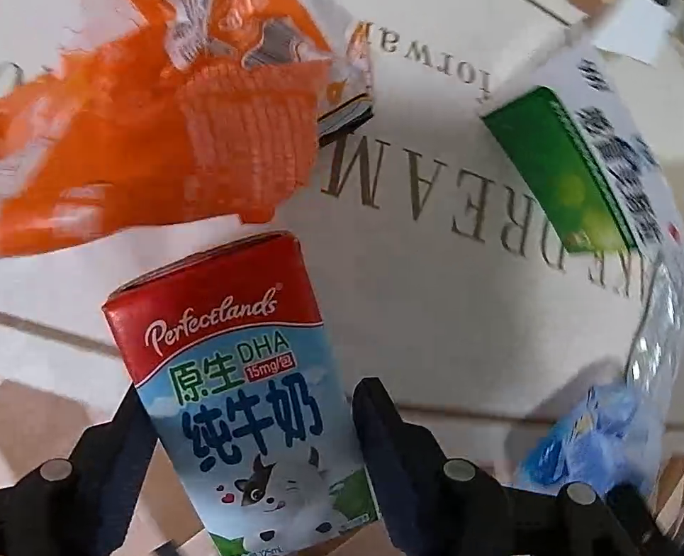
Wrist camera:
1. distance camera the point at (276, 340)
Answer in cm. Roughly is fine. Reply in plain English.
Its depth is about 10 centimetres.
2. distance camera the point at (150, 353)
Answer in cm. Roughly is fine. Reply in plain English.
Its depth is about 9 centimetres.
3. distance camera the point at (499, 56)
Answer in cm. Roughly is fine. Reply in plain English.
Its depth is about 19 centimetres.
4. distance camera the point at (191, 545)
Answer in cm. Roughly is fine. Reply in plain English.
Its depth is about 14 centimetres.
5. distance camera the point at (240, 395)
Answer in cm. Roughly is fine. Reply in plain English.
Its depth is about 10 centimetres.
6. distance camera the point at (593, 303)
Answer in cm. Roughly is fine. Reply in plain English.
Its depth is about 20 centimetres.
7. Looking at this photo, what's the depth of the point at (247, 367) in cm? Roughly is fine. Reply in plain English.
Around 10 centimetres.
8. In the actual world, the point at (247, 367) is how far from the point at (499, 56) in cm? Roughly is fine. Reply in plain English.
Roughly 19 centimetres.
